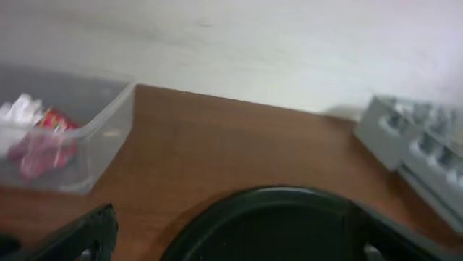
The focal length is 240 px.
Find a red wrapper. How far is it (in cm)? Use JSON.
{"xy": [44, 151], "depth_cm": 23.7}
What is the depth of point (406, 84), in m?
0.614
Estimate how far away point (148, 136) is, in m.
0.414
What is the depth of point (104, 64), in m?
0.569
